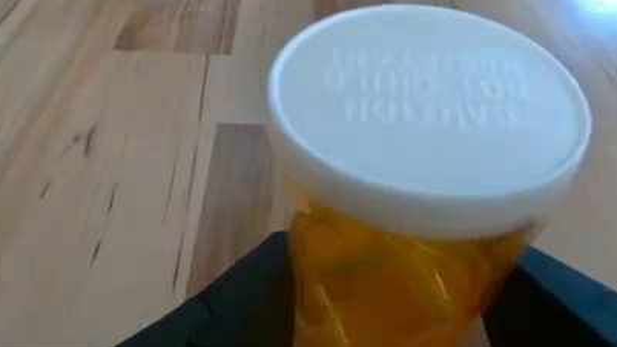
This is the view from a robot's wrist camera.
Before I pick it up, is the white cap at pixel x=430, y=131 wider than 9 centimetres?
no
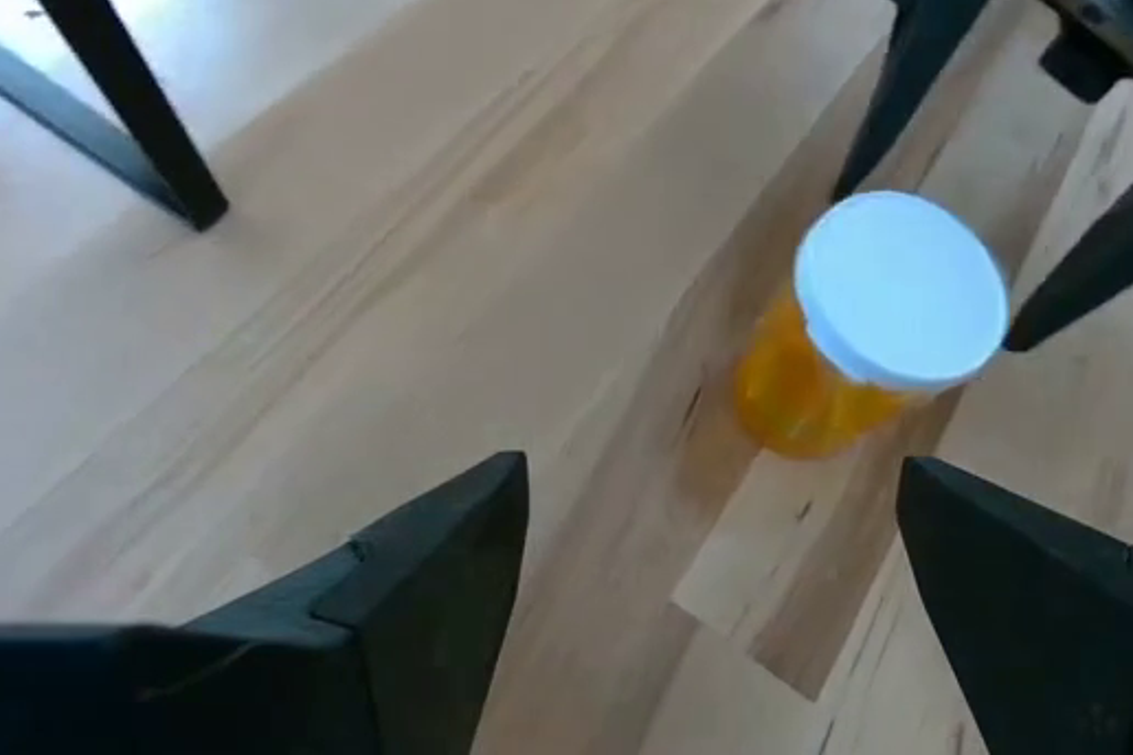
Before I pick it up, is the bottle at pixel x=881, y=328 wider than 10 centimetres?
no
